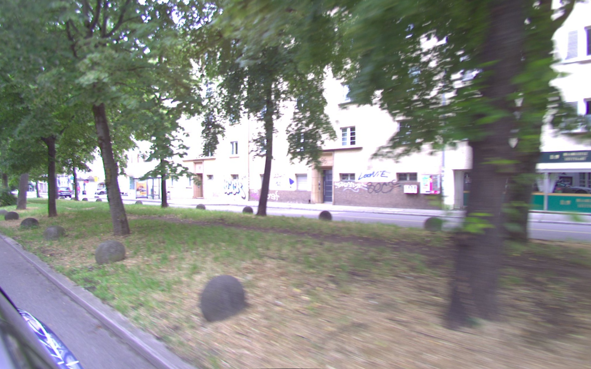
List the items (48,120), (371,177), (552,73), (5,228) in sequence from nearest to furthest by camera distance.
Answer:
1. (552,73)
2. (48,120)
3. (5,228)
4. (371,177)

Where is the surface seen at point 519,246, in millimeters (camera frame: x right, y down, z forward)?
(4052, 1089, 5441)

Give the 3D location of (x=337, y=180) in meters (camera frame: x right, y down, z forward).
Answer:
(3.20, -0.18, 21.02)

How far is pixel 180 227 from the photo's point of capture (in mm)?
8336

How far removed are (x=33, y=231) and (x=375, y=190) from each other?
16434 mm

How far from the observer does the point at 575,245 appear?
5.90 meters

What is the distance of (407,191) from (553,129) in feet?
53.2

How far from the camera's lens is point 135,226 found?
29.5 feet

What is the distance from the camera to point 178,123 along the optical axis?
6.98 m

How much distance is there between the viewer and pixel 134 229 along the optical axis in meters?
8.40

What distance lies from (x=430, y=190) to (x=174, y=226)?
1360cm

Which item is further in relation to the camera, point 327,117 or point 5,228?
point 5,228

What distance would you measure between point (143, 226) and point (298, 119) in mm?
5295

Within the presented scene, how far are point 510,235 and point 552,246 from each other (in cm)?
209

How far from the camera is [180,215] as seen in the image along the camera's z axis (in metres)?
12.6

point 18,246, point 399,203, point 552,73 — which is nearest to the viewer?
point 552,73

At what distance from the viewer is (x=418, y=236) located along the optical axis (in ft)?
22.5

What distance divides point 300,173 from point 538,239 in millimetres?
17738

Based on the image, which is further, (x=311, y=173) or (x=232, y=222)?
(x=311, y=173)

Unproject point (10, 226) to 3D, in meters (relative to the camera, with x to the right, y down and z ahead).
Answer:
(-9.72, 1.46, 10.63)

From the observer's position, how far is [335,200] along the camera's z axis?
21127 mm

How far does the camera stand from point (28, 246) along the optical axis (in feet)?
23.7

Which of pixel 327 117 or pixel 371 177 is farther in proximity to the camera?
pixel 371 177
